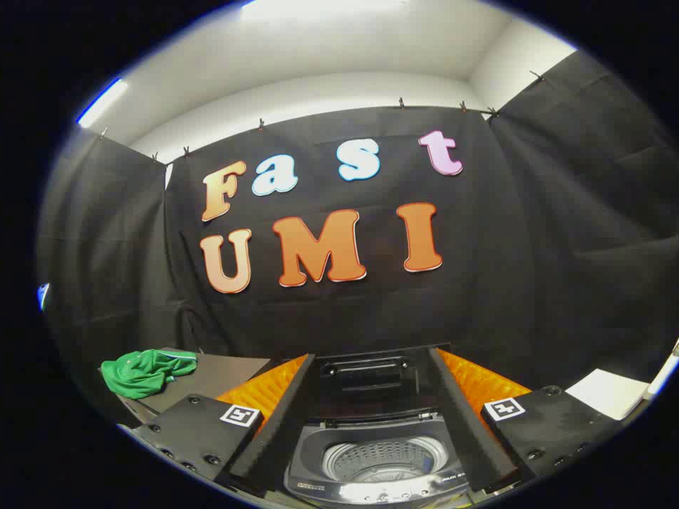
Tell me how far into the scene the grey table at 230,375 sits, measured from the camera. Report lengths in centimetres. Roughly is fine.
Approx. 39 cm

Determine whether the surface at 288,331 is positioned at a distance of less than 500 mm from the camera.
No

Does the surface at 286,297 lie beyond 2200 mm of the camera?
No

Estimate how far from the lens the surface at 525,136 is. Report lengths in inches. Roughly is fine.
Approx. 31 in

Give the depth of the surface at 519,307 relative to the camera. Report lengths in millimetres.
Approx. 807 mm

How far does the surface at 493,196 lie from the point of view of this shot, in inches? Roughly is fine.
Approx. 35 in

